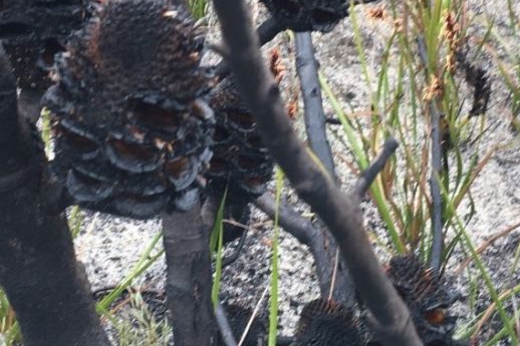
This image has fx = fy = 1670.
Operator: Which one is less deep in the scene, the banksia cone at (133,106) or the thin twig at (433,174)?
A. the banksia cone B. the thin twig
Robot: A.
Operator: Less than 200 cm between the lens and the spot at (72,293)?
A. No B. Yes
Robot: B.
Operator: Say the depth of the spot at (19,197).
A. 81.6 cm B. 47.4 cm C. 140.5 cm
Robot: A.
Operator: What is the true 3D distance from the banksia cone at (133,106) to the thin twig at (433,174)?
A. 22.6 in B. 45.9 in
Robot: A.
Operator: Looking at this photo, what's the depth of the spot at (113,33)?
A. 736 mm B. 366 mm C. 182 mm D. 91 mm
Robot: A.
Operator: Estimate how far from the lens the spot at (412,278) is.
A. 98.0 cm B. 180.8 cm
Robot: A.
